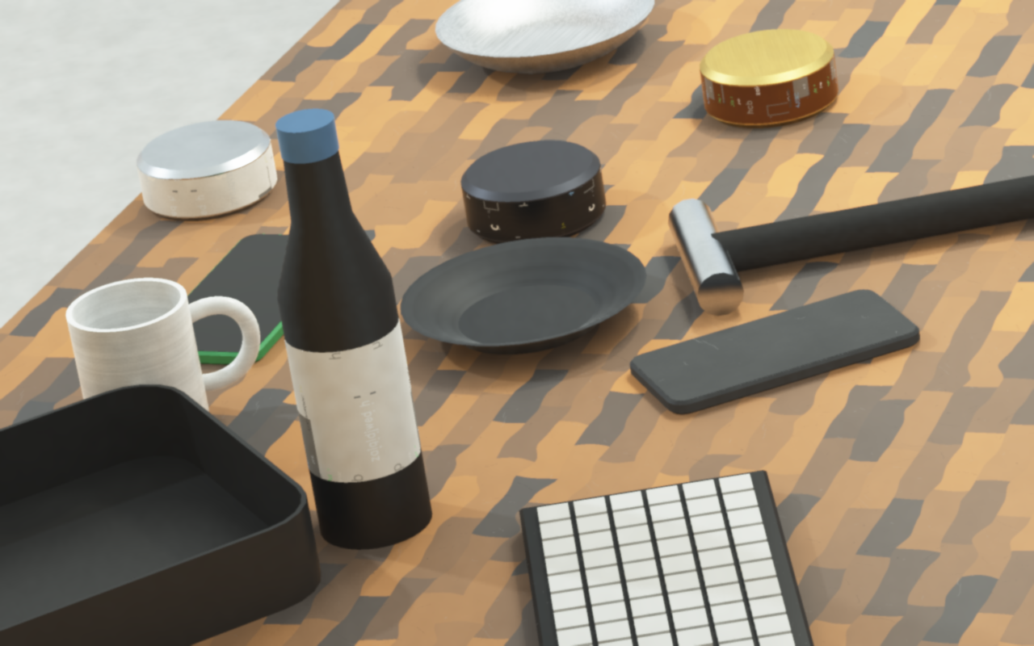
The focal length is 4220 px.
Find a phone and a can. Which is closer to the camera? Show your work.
Phone: pixel (773, 351), depth ≈ 232.1 cm
Can: pixel (769, 78), depth ≈ 261.2 cm
Depths: 232.1 < 261.2
Closer: phone
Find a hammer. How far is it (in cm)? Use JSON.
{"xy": [831, 233], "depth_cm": 242.7}
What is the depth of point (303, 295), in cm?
214.1
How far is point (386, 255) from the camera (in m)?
2.54
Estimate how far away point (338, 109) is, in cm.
275.9
